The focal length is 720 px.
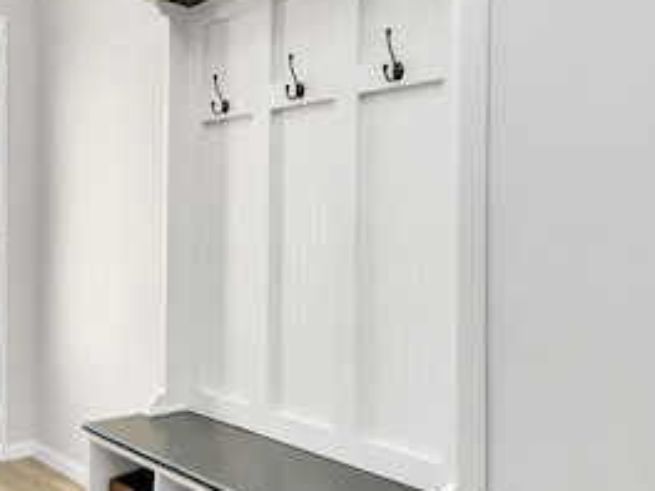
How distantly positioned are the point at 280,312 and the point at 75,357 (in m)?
1.33

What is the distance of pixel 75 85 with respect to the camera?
3.03m

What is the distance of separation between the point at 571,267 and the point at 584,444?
0.37 m

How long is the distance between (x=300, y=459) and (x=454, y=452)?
0.50 meters

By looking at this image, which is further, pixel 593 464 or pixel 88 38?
pixel 88 38

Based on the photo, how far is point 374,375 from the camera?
1969mm

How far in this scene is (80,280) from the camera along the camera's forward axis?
302 centimetres

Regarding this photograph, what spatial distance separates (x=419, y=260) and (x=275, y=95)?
68 cm

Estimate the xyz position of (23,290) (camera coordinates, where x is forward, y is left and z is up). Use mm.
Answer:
(3264, 1464, -216)

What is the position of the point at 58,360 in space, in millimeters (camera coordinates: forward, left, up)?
(3157, 1242, -526)

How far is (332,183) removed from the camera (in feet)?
6.69

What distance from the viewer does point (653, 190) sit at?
1534mm

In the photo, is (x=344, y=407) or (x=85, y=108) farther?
(x=85, y=108)

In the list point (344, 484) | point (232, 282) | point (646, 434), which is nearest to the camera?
point (646, 434)

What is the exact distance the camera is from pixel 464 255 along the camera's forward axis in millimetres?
1694

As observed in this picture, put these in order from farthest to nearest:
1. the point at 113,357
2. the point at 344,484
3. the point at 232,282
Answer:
the point at 113,357 > the point at 232,282 > the point at 344,484

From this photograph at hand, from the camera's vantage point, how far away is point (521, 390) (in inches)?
67.2

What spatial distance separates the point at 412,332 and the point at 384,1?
2.86 feet

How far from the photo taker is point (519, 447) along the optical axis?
1717 millimetres

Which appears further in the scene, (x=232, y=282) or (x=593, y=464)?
(x=232, y=282)

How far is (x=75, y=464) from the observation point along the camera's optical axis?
3.04 meters

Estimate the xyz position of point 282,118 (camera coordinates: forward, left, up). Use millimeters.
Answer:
(2173, 147, 388)

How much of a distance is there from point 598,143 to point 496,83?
270mm
